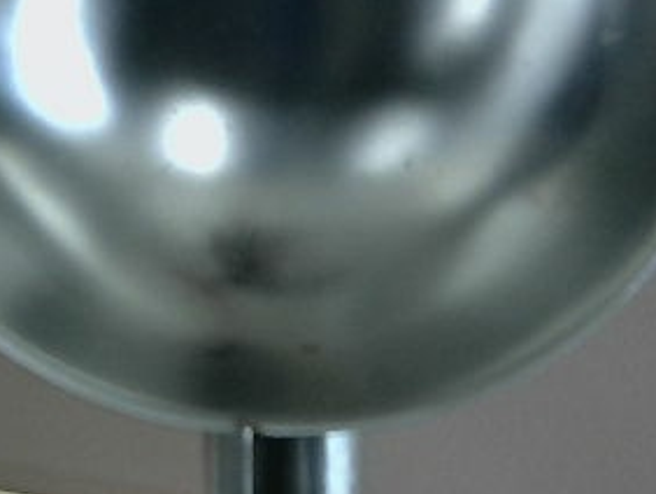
Question: Along the viewing direction, how far away is point 303,262?
Answer: 13.1 centimetres

Question: In terms of distance to the camera, which is greater: point 615,255 or point 22,427?
Answer: Point 22,427

Question: I need the actual distance from point 615,255 to point 19,429, not the on-screen one.
Answer: 25.8 centimetres

Question: which is nearer, point 19,429 or point 112,66
Answer: Point 112,66

Question: Can you tell how far point 115,257 is from the camera?
Answer: 12.7 centimetres

Question: Tell me how far into the scene point 254,373 sits, measured from the camera.
Answer: 12.1 centimetres

Question: Give an estimate of the distance between point 303,262 and point 254,373.
Answer: 1.7 centimetres

Question: Roughly how far is point 22,427 from point 112,66 in the actual scene?
Answer: 24.4 centimetres

